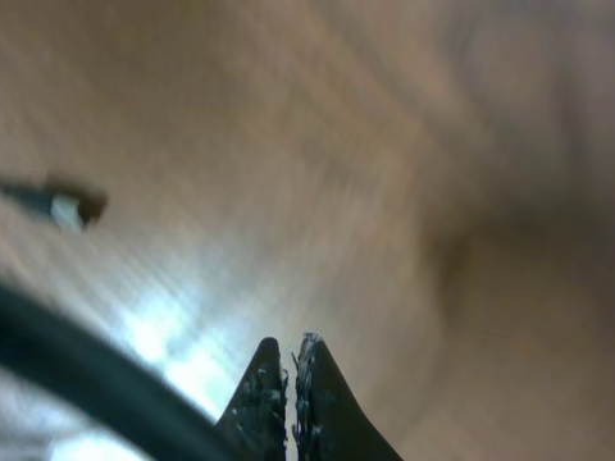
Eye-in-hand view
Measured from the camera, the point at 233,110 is 16.9 cm away.
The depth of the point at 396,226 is 16.1 cm.
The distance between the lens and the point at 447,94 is 15.8 cm.
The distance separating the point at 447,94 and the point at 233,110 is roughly 8.3 cm.
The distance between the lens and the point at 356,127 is 16.3 cm.
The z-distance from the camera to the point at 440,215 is 15.9 cm.
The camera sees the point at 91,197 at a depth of 17.8 cm.
